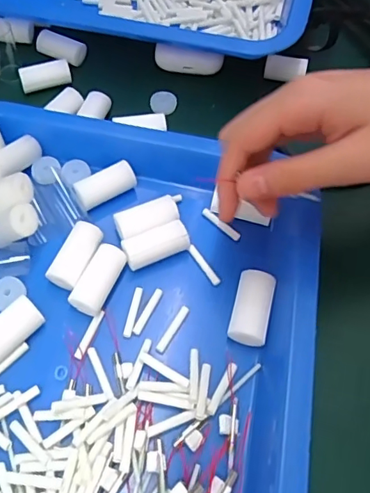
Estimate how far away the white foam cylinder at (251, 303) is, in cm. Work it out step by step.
Edge pixels: (259, 270), (244, 345)
Physical size ≈ 4.6 cm
Size in the image = √((259 − 244)² + (345 − 270)²) = 76 px
Focal length ≈ 490 px
Distance = focal length × physical size / size in the image = 490 × 4.6 / 76 = 29.7 cm
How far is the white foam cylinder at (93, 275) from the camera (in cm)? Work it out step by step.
Edge pixels: (115, 246), (80, 312)
Physical size ≈ 4.6 cm
Size in the image = √((115 − 80)² + (312 − 246)²) = 75 px
Distance = focal length × physical size / size in the image = 490 × 4.6 / 75 = 30.1 cm
